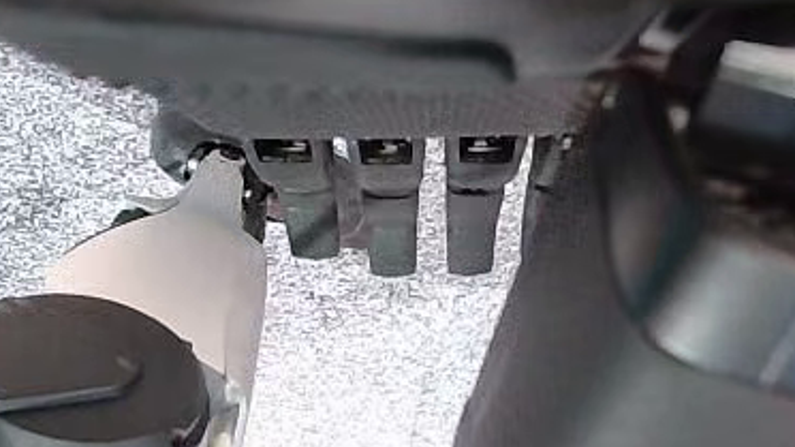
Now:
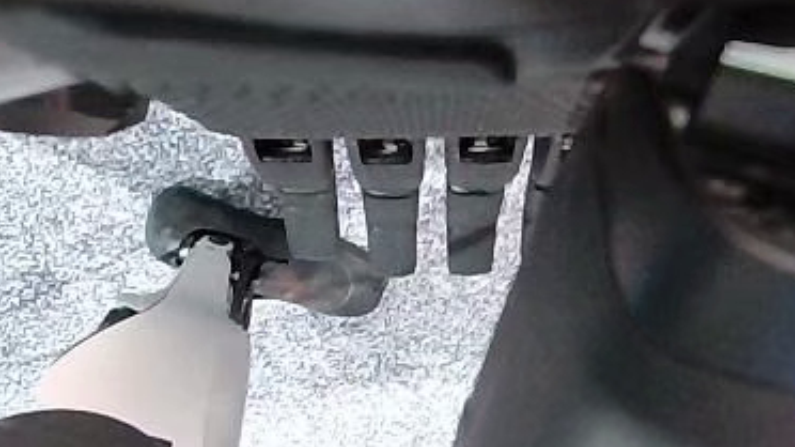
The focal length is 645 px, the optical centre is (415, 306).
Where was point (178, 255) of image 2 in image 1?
[186, 167]
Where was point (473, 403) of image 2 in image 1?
on the gripper
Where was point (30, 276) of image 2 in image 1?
[27, 193]
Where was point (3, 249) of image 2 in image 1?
out of view
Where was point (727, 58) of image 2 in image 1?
on the gripper
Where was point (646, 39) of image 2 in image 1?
on the gripper
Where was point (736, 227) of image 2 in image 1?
on the gripper
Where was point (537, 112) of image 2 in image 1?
on the gripper
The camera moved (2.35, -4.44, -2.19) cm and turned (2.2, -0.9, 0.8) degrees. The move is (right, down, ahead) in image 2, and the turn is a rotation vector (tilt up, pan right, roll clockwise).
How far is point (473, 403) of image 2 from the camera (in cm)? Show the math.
Match in image 1: it moves with the camera, so can't triangulate
Depth by eye ≈ 6.4 cm
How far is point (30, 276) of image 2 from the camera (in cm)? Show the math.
Match in image 1: (27, 193)
Lens distortion: small
Corrected for the turn = (27, 193) rotated by (-2.2, 0.9, -0.8) degrees = (42, 225)
Disparity in y = 225 − 276 = -51 px
Pixels from centre = 225 − 306 = -81 px
Depth = (focal length × move down − pixels from centre × move ahead) ÷ disparity = (645 × (-4.44) − (-81) × (-2.19)) ÷ (-51) = (-2863.8 − 177.39) ÷ (-51) = -3041.19 ÷ (-51) = 59.6 cm
